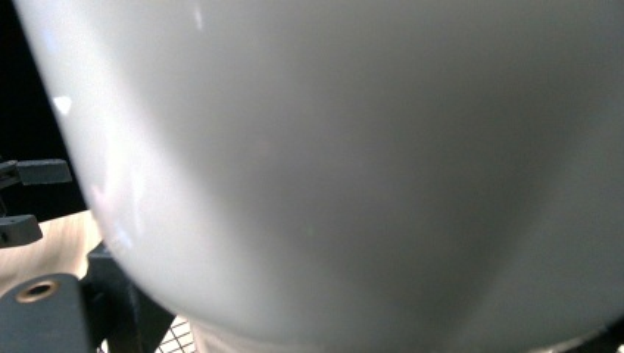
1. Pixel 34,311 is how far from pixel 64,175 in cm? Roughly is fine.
About 36 centimetres, straight-line.
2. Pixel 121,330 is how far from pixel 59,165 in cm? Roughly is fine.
About 36 centimetres, straight-line.
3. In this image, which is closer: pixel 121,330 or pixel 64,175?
pixel 121,330
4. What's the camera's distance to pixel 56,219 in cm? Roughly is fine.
It's 41 centimetres away.
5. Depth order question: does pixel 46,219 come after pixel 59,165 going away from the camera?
Yes.
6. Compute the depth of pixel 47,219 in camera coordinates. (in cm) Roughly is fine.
Maybe 41 centimetres.
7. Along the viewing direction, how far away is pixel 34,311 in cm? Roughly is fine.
That's 6 centimetres.
